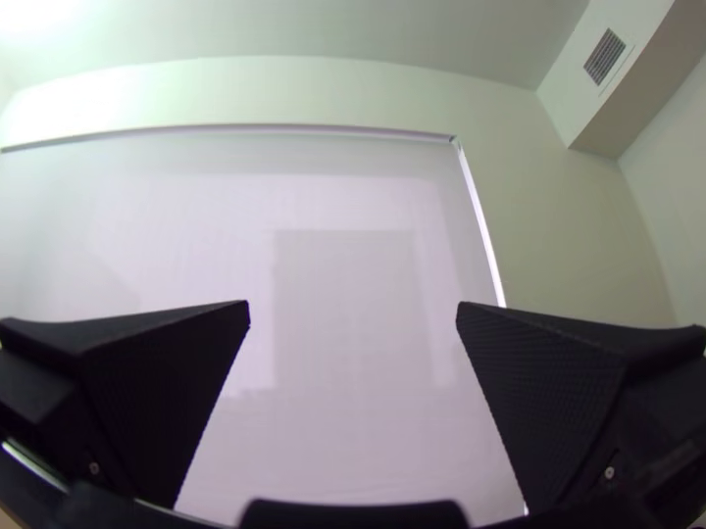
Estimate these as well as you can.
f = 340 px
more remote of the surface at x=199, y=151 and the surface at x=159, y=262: surface at x=199, y=151
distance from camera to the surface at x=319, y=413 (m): 0.688
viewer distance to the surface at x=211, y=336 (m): 0.080
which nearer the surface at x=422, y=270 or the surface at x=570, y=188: surface at x=422, y=270
